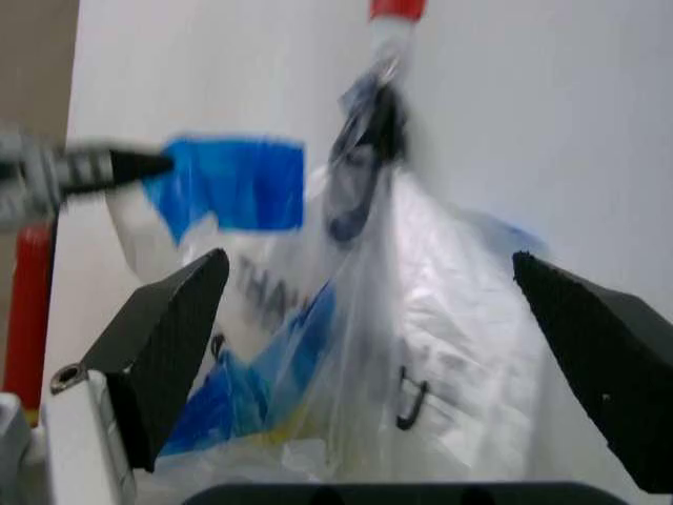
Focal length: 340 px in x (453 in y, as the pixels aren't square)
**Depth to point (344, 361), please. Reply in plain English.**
Estimated at 0.281 m.

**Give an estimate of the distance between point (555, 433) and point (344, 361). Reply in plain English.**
They're about 0.155 m apart.

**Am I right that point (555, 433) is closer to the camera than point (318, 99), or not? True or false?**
true

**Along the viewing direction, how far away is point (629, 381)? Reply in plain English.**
Roughly 0.076 m.

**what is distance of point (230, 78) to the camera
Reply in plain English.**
Maybe 0.445 m.

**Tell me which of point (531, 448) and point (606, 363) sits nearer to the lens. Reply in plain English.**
Point (606, 363) is in front.

